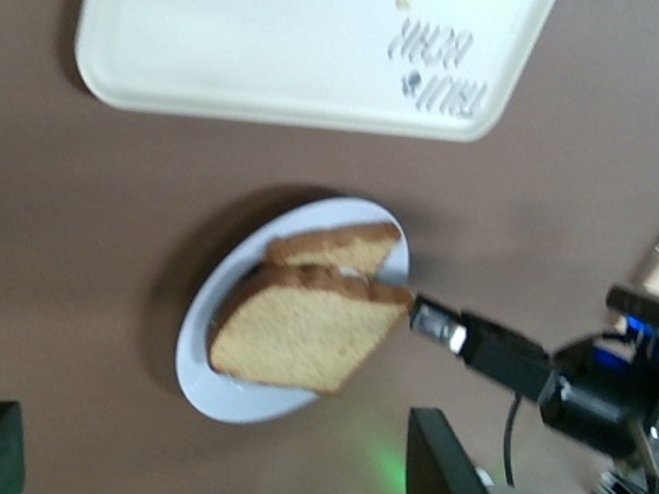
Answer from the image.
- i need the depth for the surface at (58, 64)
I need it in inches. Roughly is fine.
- 13 inches
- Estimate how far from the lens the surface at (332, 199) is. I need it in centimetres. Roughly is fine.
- 53 centimetres
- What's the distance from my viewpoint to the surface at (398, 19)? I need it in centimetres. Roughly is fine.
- 46 centimetres
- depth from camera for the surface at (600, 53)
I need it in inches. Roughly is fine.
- 25 inches
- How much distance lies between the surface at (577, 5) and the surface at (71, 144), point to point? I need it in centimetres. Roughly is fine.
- 45 centimetres
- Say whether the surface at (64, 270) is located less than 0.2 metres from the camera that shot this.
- No
